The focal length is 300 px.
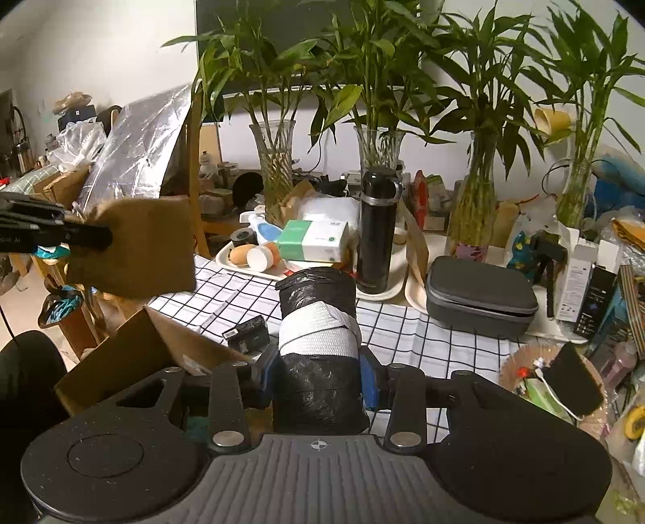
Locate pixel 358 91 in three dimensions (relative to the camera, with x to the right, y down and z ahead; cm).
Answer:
(6.8, -31.9, 43.8)

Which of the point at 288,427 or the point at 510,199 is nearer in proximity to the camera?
the point at 288,427

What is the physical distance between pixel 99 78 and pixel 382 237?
80.97 inches

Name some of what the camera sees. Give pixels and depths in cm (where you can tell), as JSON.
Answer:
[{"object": "white paper band", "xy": [319, 327]}, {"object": "pouch", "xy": [137, 246], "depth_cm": 21.0}, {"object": "white tray", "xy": [238, 268], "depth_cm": 66.5}, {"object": "open cardboard box", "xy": [137, 355], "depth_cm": 32.2}, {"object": "black flask", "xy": [377, 230], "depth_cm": 51.1}, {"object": "cluttered basket", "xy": [552, 379], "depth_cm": 35.1}]

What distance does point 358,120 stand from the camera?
1.821ft

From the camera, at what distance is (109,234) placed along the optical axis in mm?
195

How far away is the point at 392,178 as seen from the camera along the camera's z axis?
0.450 meters

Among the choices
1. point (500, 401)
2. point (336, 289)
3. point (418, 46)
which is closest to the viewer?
point (500, 401)

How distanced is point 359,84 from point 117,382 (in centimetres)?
63.1

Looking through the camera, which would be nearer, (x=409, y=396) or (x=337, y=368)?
(x=409, y=396)

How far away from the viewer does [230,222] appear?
1072mm

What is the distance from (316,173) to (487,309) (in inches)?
38.01

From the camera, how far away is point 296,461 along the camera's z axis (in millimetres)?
51

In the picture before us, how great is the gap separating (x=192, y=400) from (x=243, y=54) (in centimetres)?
69.8

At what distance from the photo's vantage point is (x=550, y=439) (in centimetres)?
4.5

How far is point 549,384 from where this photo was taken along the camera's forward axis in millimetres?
346

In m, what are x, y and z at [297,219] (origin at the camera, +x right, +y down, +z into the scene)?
(-0.050, -0.145, 0.708)

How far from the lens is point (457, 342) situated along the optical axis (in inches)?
18.69
